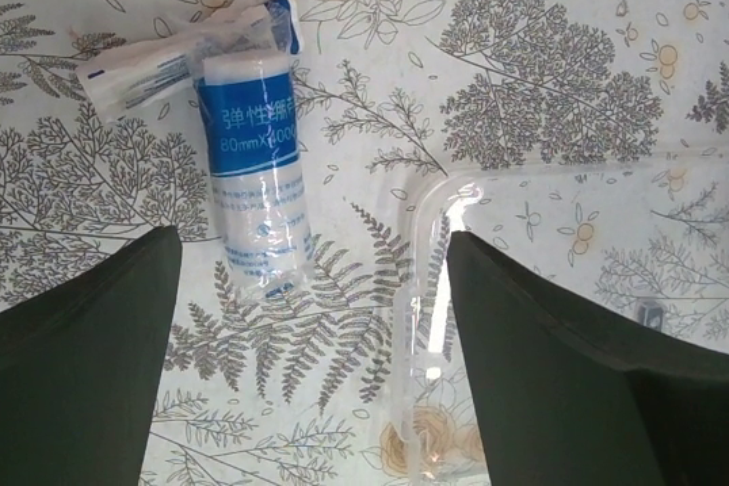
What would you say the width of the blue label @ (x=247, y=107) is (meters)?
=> about 0.032 m
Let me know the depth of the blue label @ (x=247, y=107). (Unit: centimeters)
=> about 20.1 cm
